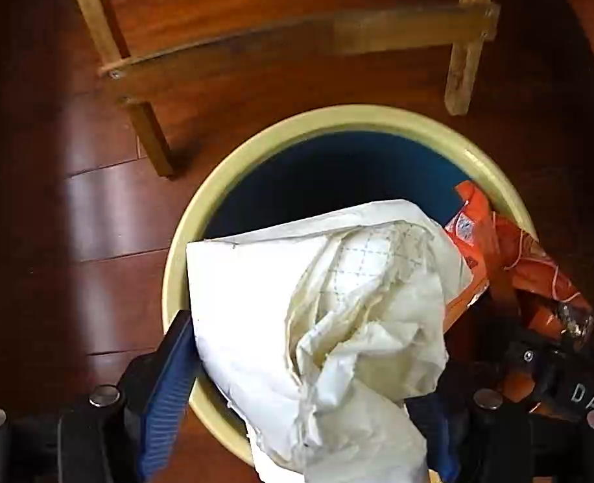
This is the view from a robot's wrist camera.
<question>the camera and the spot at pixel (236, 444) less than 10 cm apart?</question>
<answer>no</answer>
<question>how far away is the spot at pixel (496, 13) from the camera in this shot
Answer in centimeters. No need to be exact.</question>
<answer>about 34 cm</answer>
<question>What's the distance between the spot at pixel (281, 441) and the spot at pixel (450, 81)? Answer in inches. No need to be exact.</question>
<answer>about 19 in</answer>
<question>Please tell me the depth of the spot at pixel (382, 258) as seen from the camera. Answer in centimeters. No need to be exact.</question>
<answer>about 8 cm</answer>
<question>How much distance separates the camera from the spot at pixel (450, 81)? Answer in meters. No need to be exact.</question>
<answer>about 0.45 m</answer>
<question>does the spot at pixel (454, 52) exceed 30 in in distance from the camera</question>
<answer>no</answer>
